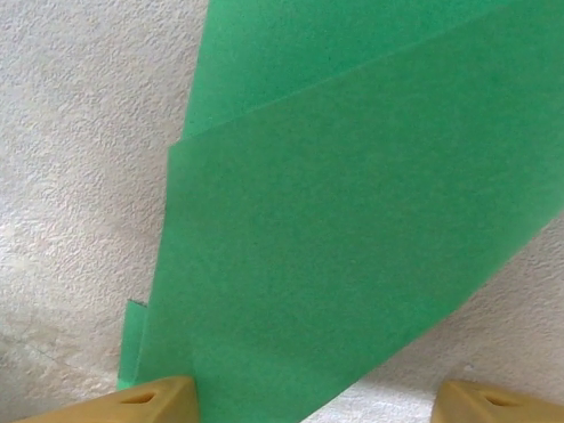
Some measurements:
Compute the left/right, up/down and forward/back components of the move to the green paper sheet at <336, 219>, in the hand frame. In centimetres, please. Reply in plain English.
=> It's 0.2 centimetres right, 4.0 centimetres up and 0.2 centimetres forward.
